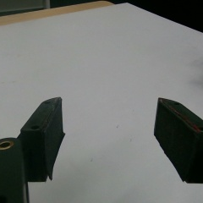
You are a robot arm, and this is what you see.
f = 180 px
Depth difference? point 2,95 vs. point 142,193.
By about 6.1 cm.
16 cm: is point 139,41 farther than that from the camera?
Yep.
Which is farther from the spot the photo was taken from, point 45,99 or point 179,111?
I think point 45,99.
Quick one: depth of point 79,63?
Maybe 29.9 cm.
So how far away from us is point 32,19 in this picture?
Its depth is about 40.2 cm.
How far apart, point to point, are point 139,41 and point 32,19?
The distance is about 24.2 cm.
